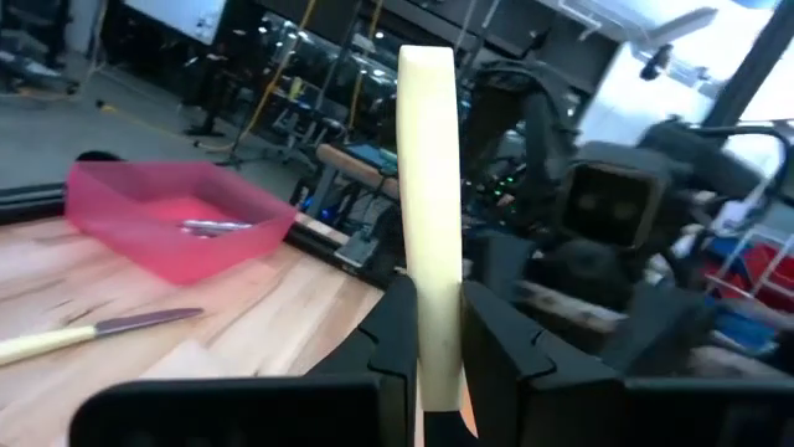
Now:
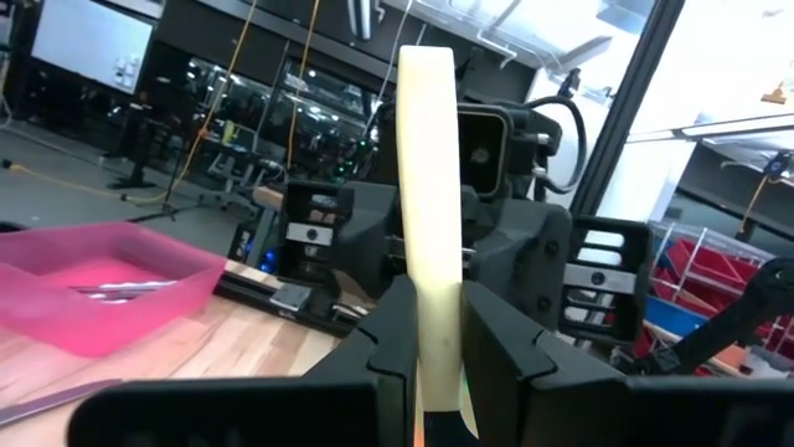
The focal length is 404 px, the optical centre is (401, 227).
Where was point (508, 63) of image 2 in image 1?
[589, 35]
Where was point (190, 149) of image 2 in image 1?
[258, 103]
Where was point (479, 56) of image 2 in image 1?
[561, 25]
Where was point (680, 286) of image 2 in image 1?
[753, 294]
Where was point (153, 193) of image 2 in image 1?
[222, 142]
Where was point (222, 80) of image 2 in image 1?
[292, 36]
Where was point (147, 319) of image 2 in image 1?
[226, 257]
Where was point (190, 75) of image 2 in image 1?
[262, 29]
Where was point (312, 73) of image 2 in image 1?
[379, 35]
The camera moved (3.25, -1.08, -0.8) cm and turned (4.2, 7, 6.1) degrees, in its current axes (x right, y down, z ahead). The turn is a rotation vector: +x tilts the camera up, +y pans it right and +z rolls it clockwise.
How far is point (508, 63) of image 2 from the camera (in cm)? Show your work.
Same point in image 1: (589, 35)
Lens distortion: small
Without the rotation = (589, 35) rotated by (-4.2, -7, -6.1) degrees = (509, 63)
Disparity in x = 509 - 508 = 1 px, too small to triangulate
Depth ≈ 450.9 cm
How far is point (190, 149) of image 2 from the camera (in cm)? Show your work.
Same point in image 1: (258, 103)
Lens distortion: small
Without the rotation = (258, 103) rotated by (-4.2, -7, -6.1) degrees = (192, 148)
Disparity in x = 192 - 190 = 2 px, too small to triangulate
Depth ≈ 409.2 cm
